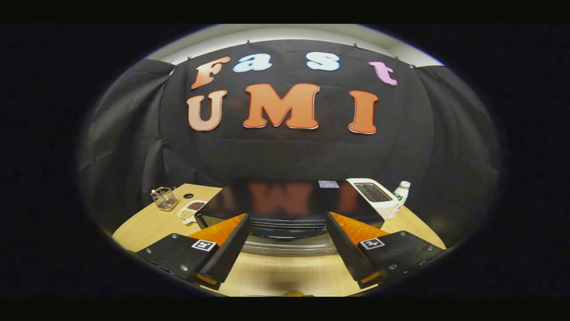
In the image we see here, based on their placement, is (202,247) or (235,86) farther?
(235,86)

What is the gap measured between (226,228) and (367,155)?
2.749ft

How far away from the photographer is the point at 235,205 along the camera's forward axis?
27.7 centimetres

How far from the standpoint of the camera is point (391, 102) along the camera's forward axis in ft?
2.101

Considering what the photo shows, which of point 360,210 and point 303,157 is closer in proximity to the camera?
point 360,210

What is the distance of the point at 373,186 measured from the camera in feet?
1.614

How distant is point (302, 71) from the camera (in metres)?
0.653

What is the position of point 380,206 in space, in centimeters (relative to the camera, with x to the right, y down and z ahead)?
(26.5, 13.2, 34.7)

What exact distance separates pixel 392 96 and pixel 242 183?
98.7 cm

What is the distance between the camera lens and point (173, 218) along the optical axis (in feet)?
1.338

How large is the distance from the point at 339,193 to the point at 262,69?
0.846 meters

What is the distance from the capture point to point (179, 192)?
2.177 feet

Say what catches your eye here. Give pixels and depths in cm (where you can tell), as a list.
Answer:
- toaster oven [289,209]: 27.2 cm
- table [147,223]

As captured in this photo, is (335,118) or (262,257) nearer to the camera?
(262,257)

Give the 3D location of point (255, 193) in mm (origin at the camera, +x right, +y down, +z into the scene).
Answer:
(-80, 76, 343)

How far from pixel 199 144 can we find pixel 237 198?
802 mm

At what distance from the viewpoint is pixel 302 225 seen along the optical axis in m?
0.226

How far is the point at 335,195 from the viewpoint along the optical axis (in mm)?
346
